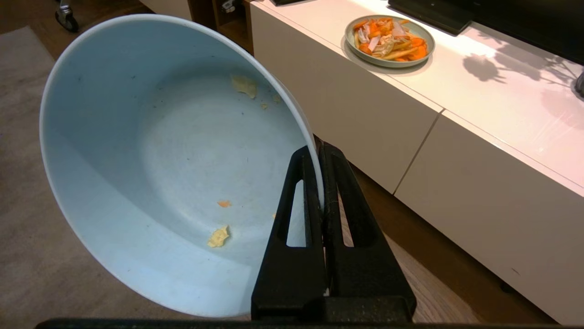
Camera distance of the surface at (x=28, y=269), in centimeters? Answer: 76.6 cm.
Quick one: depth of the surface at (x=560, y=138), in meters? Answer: 0.518 m.
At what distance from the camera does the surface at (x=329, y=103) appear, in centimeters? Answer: 78.5 cm.
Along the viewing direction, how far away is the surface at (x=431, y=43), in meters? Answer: 0.647 m.
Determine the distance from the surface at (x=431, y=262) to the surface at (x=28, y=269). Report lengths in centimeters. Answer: 106.3 cm.
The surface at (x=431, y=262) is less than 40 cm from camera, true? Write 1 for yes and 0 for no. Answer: 0
